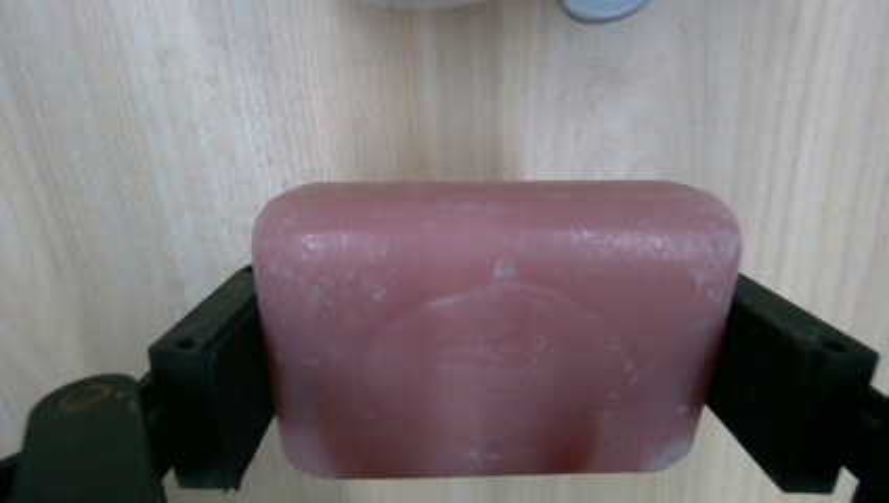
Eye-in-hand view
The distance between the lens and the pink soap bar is 7.1 cm.
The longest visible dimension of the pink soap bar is 7.5 cm.
